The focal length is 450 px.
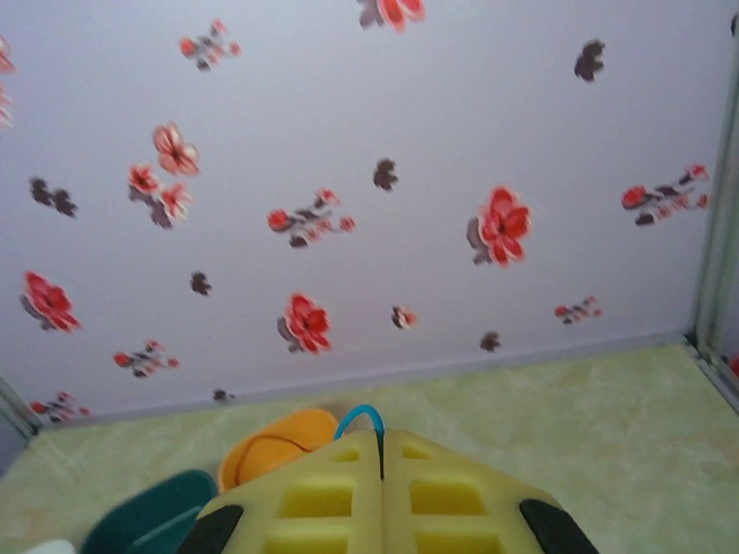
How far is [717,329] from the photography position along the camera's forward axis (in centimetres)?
64.5

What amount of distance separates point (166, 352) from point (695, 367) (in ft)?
2.666

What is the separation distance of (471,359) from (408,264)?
204 millimetres

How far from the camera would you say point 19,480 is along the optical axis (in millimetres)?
735

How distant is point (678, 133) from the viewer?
0.543m

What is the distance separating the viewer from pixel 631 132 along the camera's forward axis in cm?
54.5

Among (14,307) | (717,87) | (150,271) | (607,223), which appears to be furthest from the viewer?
(14,307)

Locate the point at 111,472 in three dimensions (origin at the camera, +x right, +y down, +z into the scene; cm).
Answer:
(-41.2, 30.8, 70.2)

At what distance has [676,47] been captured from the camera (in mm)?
496

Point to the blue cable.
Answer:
(358, 411)

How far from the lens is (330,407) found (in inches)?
28.11

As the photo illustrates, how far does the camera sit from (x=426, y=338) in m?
0.726

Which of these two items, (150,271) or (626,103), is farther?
(150,271)

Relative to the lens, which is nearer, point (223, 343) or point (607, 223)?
point (607, 223)

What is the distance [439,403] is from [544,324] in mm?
206

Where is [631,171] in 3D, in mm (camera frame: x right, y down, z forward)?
(331, -136, 571)

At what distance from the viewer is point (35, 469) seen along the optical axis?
0.750m

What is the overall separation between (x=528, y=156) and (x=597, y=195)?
0.111 m
